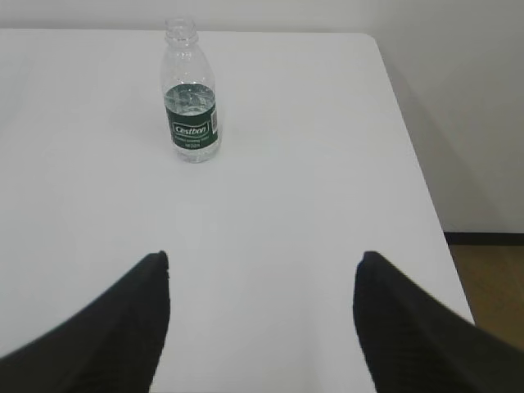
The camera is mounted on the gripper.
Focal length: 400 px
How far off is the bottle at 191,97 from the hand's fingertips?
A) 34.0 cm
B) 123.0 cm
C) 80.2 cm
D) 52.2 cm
A

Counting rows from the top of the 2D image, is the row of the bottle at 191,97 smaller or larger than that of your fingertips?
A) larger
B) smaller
B

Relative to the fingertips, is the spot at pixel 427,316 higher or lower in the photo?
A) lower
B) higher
A

